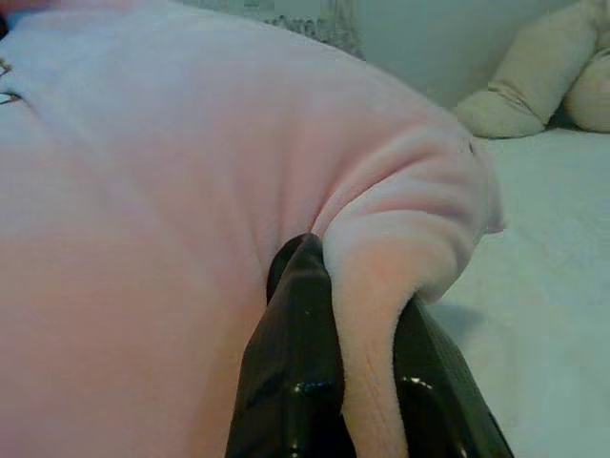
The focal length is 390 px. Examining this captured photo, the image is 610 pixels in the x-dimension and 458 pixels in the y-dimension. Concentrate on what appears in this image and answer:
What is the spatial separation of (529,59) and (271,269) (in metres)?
1.12

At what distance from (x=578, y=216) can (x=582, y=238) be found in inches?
3.26

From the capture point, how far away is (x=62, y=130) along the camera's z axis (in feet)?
0.38

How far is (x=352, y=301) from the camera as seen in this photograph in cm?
6.4

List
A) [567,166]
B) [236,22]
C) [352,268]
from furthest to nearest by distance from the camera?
[567,166], [236,22], [352,268]

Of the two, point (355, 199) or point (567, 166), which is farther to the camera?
point (567, 166)

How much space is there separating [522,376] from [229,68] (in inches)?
14.05

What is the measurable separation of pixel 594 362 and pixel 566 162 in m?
0.63

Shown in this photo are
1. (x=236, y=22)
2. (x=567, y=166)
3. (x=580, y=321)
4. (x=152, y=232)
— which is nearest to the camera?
(x=152, y=232)

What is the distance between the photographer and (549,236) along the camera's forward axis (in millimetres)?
565

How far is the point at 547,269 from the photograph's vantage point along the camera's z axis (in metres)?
0.49

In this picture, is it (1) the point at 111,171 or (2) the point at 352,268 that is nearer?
(2) the point at 352,268

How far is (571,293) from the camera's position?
17.28 inches

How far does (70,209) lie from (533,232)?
24.70 inches

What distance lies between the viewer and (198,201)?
0.355ft

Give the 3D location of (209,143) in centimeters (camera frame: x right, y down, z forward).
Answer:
(-2.8, -2.5, 11.6)

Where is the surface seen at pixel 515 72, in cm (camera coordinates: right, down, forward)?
(54.3, -39.3, 98.4)

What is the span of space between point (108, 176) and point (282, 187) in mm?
48

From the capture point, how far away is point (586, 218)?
604 mm

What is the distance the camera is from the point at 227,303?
0.313 feet

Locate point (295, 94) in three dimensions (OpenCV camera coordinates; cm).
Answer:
(-0.2, -4.3, 12.6)

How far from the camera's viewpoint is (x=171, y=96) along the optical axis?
0.400 feet
